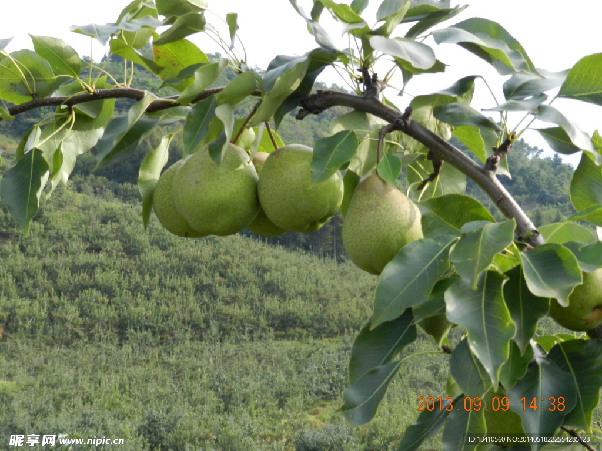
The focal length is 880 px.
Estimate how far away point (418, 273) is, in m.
0.748
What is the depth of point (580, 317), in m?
0.816
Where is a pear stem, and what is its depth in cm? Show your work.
Pixel: (246, 123)
Edge pixels: (233, 144), (260, 100)
Apparent size = √((260 - 233)² + (144 - 100)²) = 52 px
Real size ≈ 5.3 cm
Distance from the camera = focal length × real size / apparent size = 880 × 5.3 / 52 = 89.7 cm
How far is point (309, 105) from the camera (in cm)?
86.2
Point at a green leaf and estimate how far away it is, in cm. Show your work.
Pixel: (482, 319)
Edge pixels: (467, 282), (497, 381)
Apparent size = √((497 - 467)² + (381 - 282)²) = 103 px
Real size ≈ 8.5 cm
Distance from the camera = focal length × real size / apparent size = 880 × 8.5 / 103 = 72.6 cm
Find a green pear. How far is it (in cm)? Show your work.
Pixel: (378, 224)
Edge pixels: (368, 272), (388, 182)
Apparent size = √((388 - 368)² + (272 - 182)²) = 92 px
Real size ≈ 8.9 cm
Distance from the camera = focal length × real size / apparent size = 880 × 8.9 / 92 = 85.1 cm
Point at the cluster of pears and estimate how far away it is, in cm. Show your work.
Pixel: (245, 194)
Edge pixels: (153, 199), (343, 191)
Apparent size = √((343 - 153)² + (199 - 191)²) = 190 px
Real size ≈ 19.1 cm
Distance from the camera = focal length × real size / apparent size = 880 × 19.1 / 190 = 88.5 cm
